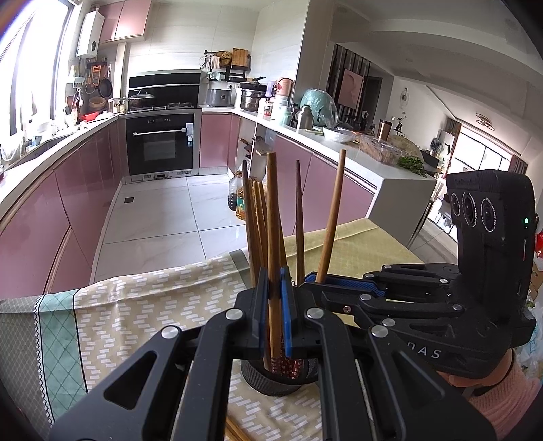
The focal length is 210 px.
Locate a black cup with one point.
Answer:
(272, 382)

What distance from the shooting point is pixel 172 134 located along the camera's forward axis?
1.837 meters

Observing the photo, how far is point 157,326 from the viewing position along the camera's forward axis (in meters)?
0.210

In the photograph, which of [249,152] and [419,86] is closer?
[249,152]

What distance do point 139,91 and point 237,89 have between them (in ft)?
3.754

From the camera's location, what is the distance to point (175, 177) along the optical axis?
2118 millimetres

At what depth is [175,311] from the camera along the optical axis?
0.234 meters

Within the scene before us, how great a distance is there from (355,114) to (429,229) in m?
2.462

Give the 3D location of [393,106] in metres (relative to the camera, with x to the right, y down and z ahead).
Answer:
(2.627, -2.469, 3.474)

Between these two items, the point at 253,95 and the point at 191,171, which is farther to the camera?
the point at 191,171

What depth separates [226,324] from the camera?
70 mm

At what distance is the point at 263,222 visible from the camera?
0.161 m

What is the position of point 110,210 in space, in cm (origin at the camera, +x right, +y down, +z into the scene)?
(-137.9, -7.7, 138.1)

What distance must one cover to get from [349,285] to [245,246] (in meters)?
1.335

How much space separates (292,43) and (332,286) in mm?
1984

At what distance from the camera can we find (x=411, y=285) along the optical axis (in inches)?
4.77

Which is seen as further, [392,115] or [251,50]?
[392,115]

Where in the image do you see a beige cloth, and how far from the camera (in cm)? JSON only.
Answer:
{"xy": [153, 305], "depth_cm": 22.8}

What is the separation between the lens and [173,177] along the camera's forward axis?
210.4 cm
